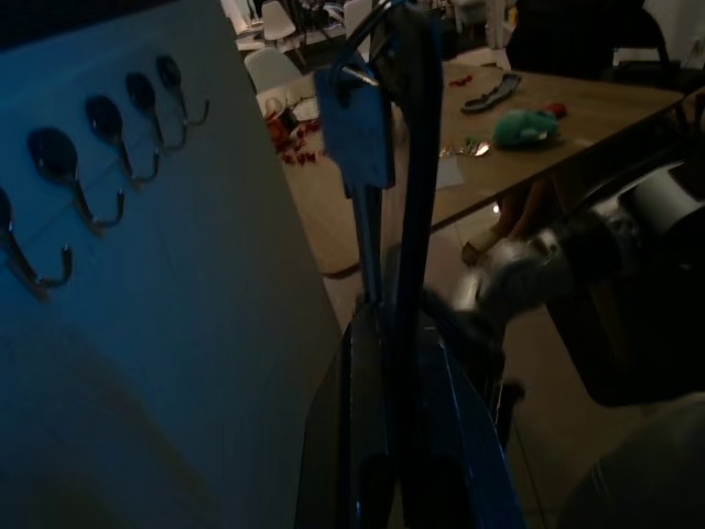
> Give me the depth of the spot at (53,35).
~18.8 cm
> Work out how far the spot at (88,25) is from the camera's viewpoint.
~21.1 cm
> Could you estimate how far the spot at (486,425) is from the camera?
~7.1 cm
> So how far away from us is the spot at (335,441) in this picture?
~6.9 cm
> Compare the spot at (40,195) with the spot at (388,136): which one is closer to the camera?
the spot at (388,136)
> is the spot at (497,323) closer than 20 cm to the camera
no
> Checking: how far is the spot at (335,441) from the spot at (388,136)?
~5.7 cm
